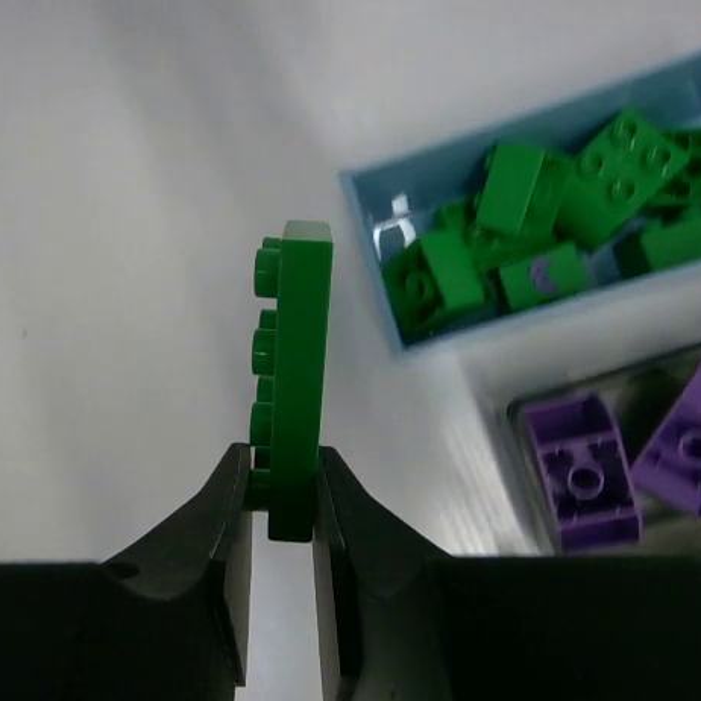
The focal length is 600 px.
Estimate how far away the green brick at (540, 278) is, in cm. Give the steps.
True span ~ 3.4 cm
Edge pixels: (502, 291), (583, 264)
Span in pixels = sqrt((583 - 502)**2 + (291 - 264)**2) = 85 px
Distance = focal length * true span / span in pixels = 600 * 3.4 / 85 = 24.0 cm
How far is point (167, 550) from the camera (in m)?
0.083
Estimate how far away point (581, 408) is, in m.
0.237
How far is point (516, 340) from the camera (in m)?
0.278
